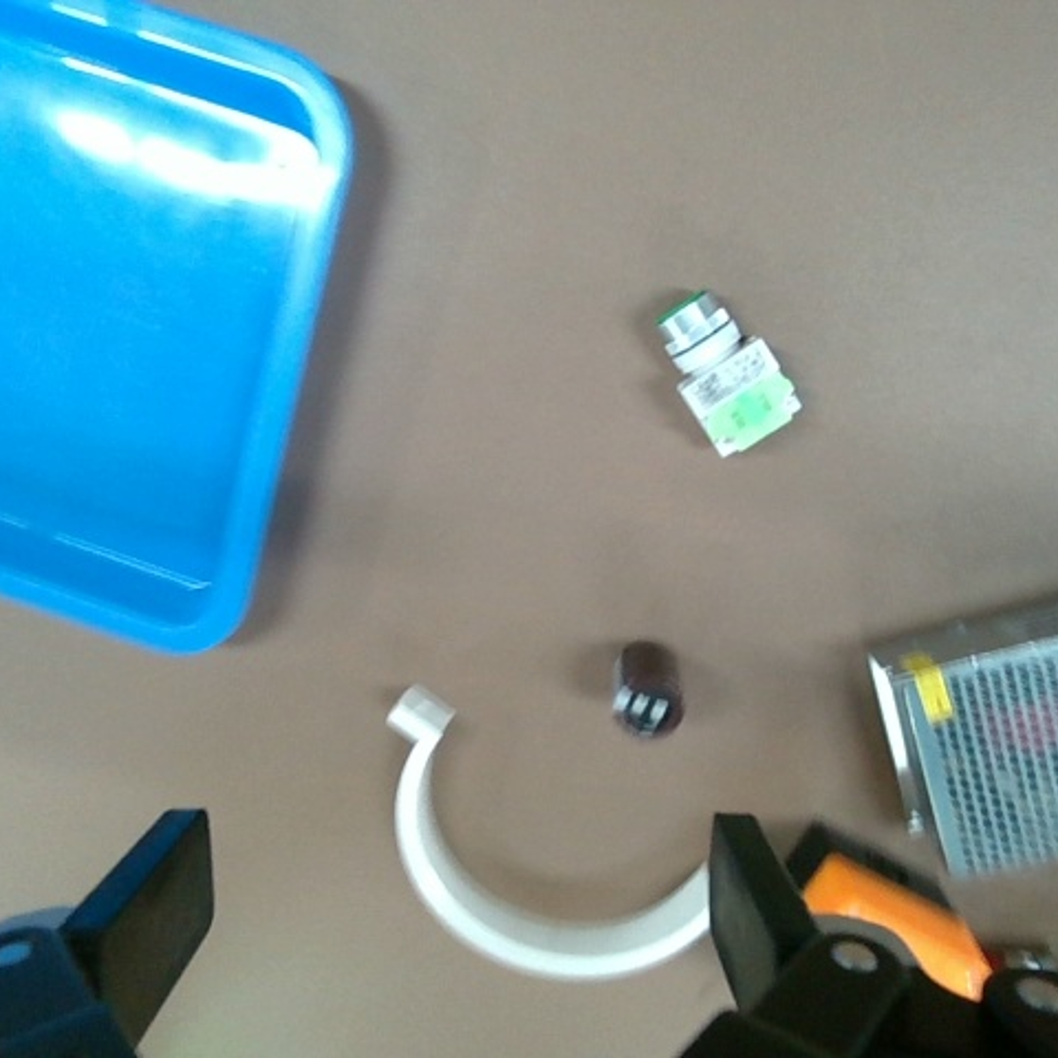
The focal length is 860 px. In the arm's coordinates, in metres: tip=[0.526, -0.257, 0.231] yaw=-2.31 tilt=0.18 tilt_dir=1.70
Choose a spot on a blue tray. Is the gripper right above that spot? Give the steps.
Blue tray: pixel (23, 333)
Going straight down, the gripper lands at: (550, 559)
Gap right in the image ≈ -0.244 m
Gap up in the image ≈ 0.108 m
Image right, in the arm's axes = (cos(yaw), sin(yaw)) = (cos(-2.31), sin(-2.31)) = (-0.674, -0.739)
Image up, in the arm's axes = (-sin(yaw), cos(yaw)) = (0.739, -0.674)
Move = gap right * image right + gap up * image up = -0.244 * (-0.674, -0.739) + 0.108 * (0.739, -0.674) = (0.244, 0.108) m
Goal = tip + move = (0.526, -0.257) + (0.244, 0.108) = (0.770, -0.149) m
Length of the move = sqrt(0.244^2 + 0.108^2) = 0.267 m
Lined up (within 0.02 m)? 0.267 >= 0.02, so no
